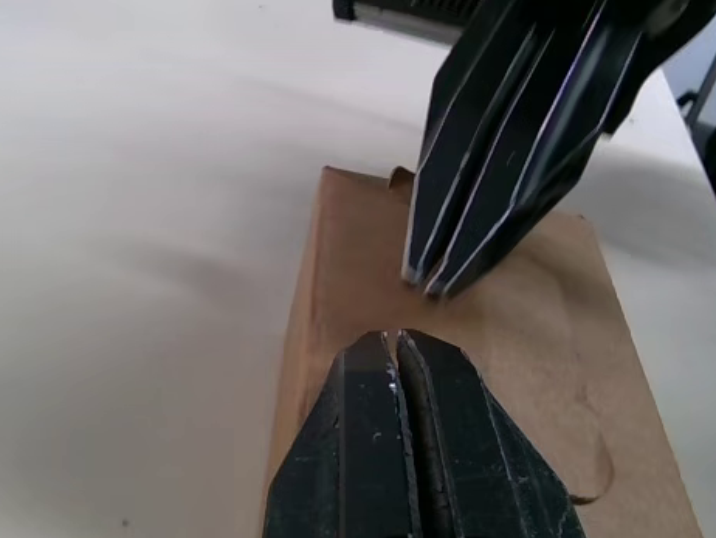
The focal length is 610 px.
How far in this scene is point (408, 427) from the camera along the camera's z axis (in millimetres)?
68

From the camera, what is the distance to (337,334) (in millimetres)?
107

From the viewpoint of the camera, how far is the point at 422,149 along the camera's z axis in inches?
4.23

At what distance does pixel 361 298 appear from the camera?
0.375ft

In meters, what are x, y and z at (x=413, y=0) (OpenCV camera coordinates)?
(0.014, -0.066, 0.156)

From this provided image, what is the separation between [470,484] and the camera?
0.061m

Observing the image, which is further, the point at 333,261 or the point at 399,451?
the point at 333,261

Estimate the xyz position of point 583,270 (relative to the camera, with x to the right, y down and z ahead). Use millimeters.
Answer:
(50, 0, 138)

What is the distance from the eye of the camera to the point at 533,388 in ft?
0.361

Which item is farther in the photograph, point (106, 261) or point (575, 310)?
point (106, 261)

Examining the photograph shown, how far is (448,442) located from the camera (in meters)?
0.065

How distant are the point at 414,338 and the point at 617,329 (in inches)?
2.36

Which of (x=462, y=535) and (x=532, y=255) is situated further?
(x=532, y=255)

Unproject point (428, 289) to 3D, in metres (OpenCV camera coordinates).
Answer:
(0.011, 0.003, 0.099)

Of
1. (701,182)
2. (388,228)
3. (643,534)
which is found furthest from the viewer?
(701,182)

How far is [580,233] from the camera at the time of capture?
0.148 meters

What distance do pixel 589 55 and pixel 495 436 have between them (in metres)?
0.073

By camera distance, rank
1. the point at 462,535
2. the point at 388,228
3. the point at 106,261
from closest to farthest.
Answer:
the point at 462,535 → the point at 388,228 → the point at 106,261

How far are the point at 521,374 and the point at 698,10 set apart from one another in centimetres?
8.4

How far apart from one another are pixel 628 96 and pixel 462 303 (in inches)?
2.42

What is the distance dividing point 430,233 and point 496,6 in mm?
49

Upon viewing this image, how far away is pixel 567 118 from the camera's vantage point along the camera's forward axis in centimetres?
10.4
